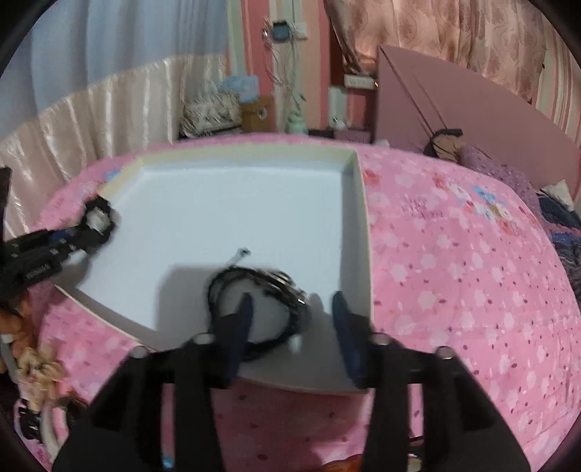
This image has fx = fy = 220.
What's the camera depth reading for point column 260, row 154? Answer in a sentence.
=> The estimated depth of point column 260, row 154 from the camera is 261 mm.
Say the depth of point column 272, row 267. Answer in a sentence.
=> Point column 272, row 267 lies at roughly 169 mm from the camera.
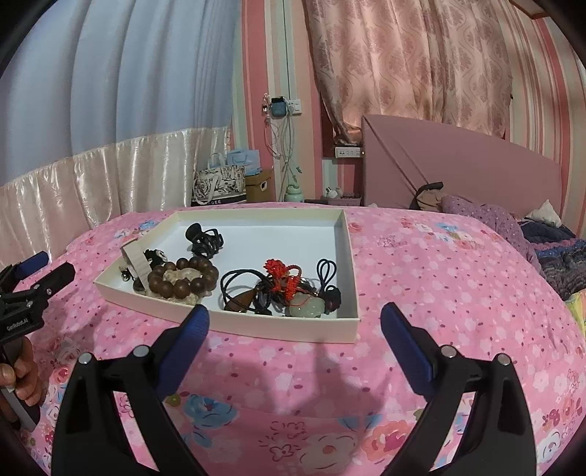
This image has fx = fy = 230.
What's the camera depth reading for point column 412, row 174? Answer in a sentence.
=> The estimated depth of point column 412, row 174 from the camera is 1074 mm.
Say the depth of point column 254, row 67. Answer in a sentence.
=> Point column 254, row 67 lies at roughly 1029 mm from the camera.
